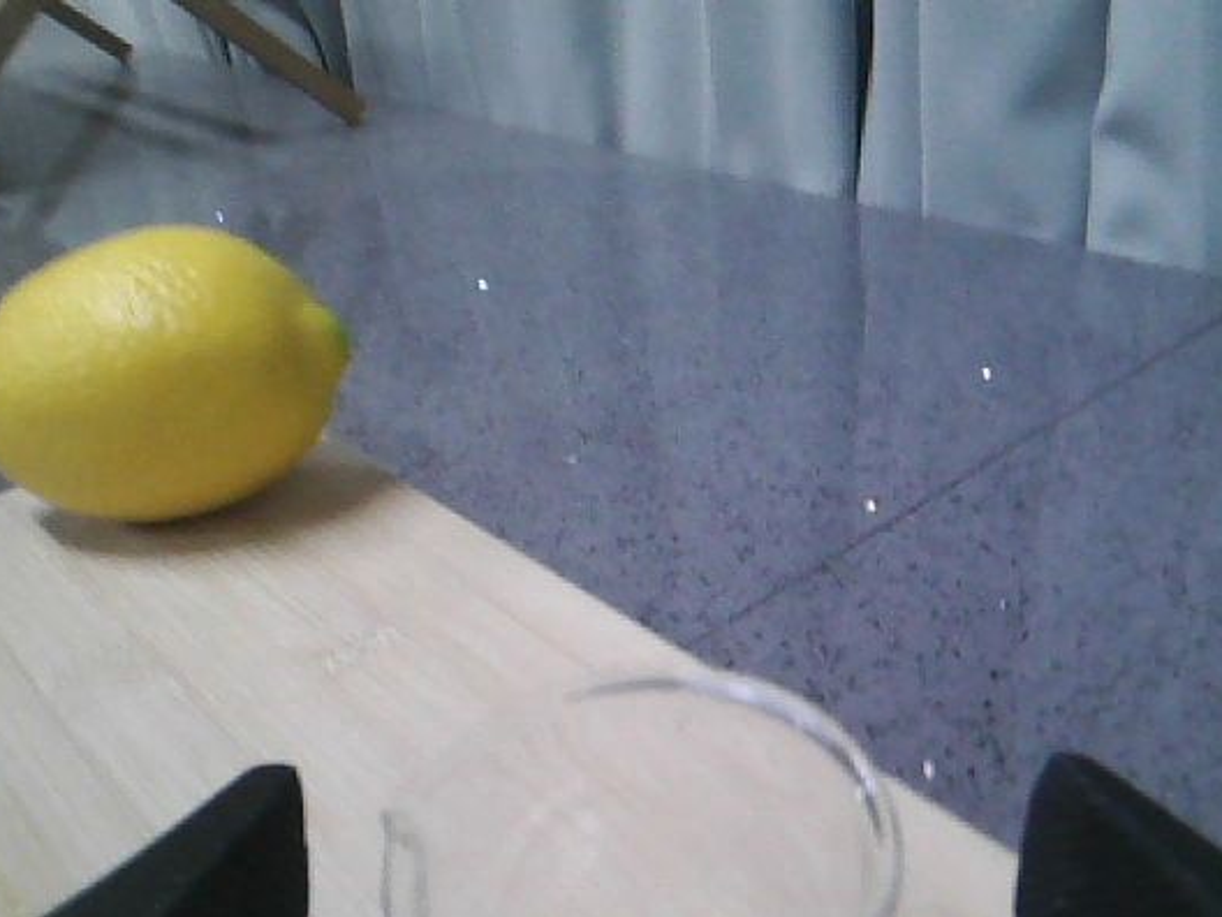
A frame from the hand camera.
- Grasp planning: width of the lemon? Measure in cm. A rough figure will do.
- ~8 cm.
